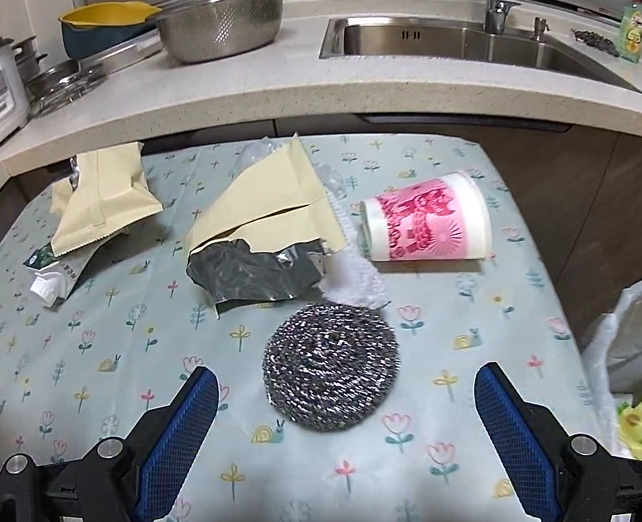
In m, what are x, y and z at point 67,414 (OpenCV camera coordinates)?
(-0.190, 0.110, 0.209)

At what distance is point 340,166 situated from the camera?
0.38 meters

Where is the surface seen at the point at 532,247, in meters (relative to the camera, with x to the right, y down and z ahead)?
(0.175, -0.012, 0.272)

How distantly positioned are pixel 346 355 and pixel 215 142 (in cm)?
37.3

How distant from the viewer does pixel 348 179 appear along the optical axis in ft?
1.19

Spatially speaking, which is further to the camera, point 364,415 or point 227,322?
point 227,322

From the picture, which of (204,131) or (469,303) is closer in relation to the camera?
(469,303)

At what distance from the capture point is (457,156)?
38.0 centimetres

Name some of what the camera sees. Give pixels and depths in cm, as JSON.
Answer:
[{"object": "steel wool scourer", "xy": [330, 367], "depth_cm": 18.5}, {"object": "torn beige pouch", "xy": [261, 212], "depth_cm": 22.0}, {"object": "pink-and-white cup", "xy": [425, 223], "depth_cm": 24.2}]

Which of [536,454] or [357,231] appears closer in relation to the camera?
[536,454]

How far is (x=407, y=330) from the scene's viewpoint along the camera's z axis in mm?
232

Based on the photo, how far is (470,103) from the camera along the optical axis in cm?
39.3

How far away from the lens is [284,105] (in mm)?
415

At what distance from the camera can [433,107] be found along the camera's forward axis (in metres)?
0.40

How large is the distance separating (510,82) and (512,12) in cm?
59.5

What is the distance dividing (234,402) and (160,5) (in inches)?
42.08

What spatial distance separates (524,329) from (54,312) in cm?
39.5

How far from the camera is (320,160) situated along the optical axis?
393mm
